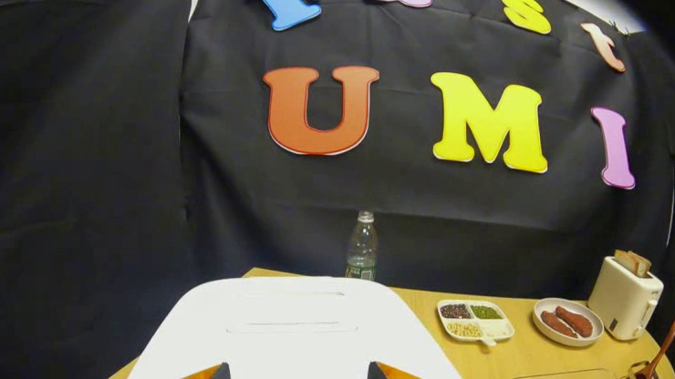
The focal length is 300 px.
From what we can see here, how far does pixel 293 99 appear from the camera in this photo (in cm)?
78.3

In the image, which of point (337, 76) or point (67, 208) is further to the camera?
point (337, 76)

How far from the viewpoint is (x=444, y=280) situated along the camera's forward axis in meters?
0.75

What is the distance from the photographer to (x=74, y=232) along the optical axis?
0.49m

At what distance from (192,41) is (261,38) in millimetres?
238

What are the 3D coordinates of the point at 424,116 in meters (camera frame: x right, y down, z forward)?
(0.235, -0.233, 0.746)

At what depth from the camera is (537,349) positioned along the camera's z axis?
37.4cm

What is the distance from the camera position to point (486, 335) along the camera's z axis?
1.409ft

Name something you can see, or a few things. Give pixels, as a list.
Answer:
- wooden spoon (663, 350)
- white toaster (626, 295)
- white rice cooker (295, 332)
- water bottle (361, 246)

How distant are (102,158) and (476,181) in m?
0.99

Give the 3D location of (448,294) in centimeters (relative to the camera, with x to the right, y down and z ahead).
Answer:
(27.8, 27.8, 63.2)

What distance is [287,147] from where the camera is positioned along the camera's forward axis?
0.79 meters

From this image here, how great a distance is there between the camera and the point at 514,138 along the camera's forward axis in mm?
713

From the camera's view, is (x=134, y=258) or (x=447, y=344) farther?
(x=134, y=258)

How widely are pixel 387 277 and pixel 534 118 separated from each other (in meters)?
0.70

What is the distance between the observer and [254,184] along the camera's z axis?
2.595ft

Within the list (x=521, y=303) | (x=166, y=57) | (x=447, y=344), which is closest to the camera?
(x=447, y=344)

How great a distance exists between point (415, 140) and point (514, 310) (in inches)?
21.36
